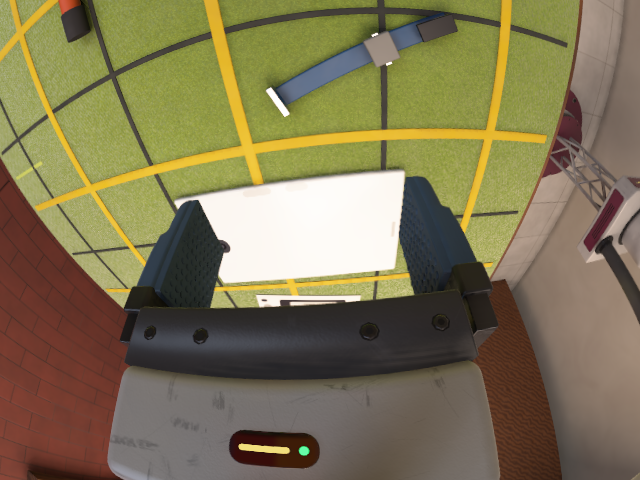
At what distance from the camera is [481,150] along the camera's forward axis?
0.341 metres

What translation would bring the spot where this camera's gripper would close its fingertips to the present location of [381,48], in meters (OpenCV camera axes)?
(0.072, -0.189, 0.102)

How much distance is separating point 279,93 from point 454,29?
216mm

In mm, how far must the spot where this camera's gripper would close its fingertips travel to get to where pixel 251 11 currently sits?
258

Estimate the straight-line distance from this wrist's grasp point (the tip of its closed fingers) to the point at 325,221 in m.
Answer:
0.303

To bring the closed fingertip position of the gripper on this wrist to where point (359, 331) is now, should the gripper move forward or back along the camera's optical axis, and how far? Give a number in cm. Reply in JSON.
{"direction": "back", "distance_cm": 6.9}

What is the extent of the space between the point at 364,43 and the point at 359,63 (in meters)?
0.031

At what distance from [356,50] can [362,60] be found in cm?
1.4

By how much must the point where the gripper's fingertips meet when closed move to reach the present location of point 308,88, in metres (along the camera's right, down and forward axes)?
(-0.005, -0.164, 0.153)

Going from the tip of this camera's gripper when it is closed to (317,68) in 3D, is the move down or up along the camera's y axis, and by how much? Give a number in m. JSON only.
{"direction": "up", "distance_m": 0.181}

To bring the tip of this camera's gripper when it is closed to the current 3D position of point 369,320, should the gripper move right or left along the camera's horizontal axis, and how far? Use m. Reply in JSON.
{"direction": "right", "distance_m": 0.020}

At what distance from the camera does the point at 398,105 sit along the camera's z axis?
0.303 meters

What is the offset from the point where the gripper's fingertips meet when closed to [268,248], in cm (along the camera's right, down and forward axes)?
(-8.3, 2.6, 34.7)

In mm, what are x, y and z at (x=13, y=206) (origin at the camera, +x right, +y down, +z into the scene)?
(-1138, -124, 547)

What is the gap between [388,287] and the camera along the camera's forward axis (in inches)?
23.44

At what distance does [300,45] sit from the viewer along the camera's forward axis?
0.249 meters

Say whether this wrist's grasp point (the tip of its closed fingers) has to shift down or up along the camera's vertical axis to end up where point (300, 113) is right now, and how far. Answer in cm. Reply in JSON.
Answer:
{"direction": "up", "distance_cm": 14.5}

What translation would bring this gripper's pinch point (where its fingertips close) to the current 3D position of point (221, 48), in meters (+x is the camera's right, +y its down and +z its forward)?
(-0.103, -0.205, 0.111)

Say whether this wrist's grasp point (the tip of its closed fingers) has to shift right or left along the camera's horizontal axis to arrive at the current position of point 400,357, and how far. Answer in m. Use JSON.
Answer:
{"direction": "right", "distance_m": 0.026}

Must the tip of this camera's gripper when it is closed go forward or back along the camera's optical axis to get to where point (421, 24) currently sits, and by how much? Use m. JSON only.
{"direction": "forward", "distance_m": 0.081}
